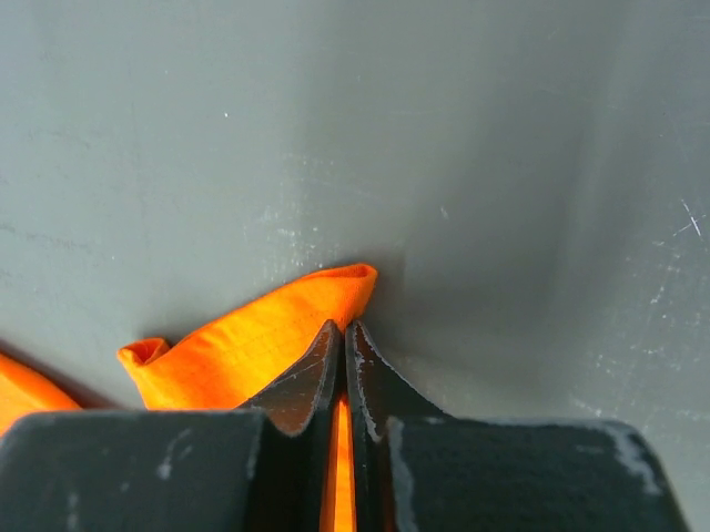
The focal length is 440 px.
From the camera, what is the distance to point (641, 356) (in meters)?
0.113

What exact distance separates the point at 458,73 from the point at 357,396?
0.082m

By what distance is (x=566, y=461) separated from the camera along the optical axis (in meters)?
0.032

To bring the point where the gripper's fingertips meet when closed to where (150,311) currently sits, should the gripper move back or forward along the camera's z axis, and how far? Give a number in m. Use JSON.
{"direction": "forward", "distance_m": 0.045}

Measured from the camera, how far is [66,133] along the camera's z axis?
7.09 inches

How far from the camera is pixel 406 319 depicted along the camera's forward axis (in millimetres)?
139

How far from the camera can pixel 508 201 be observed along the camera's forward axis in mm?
114

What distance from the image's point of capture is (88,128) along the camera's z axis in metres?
0.173

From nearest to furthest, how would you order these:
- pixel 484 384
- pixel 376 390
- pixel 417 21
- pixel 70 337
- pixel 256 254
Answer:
pixel 376 390, pixel 417 21, pixel 484 384, pixel 256 254, pixel 70 337

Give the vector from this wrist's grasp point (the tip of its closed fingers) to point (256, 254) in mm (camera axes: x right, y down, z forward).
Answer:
(-32, -26, 8)

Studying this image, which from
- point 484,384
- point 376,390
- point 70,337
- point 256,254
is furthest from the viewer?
point 70,337

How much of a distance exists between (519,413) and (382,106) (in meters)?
0.100

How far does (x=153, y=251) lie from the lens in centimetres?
18.0

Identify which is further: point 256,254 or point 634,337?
point 256,254

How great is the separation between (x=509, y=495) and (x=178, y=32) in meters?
0.160

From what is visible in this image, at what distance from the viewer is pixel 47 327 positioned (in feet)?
0.781

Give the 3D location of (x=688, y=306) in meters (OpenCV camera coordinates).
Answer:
(0.081, 0.009, 0.105)

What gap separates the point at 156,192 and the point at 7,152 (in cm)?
9.6

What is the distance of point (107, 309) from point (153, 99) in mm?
108

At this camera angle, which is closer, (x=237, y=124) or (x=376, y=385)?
(x=376, y=385)

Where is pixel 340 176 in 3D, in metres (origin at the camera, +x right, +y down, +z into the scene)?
(-0.005, -0.028, 0.133)

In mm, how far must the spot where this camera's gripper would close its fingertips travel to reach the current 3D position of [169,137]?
93

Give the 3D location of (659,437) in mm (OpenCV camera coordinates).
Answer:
(84, 46, 118)

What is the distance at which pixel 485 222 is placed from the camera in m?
0.119

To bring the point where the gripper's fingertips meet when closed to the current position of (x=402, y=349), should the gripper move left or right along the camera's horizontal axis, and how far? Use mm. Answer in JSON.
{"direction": "right", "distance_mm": 19}

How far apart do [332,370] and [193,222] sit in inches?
3.75

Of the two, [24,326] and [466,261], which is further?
[24,326]
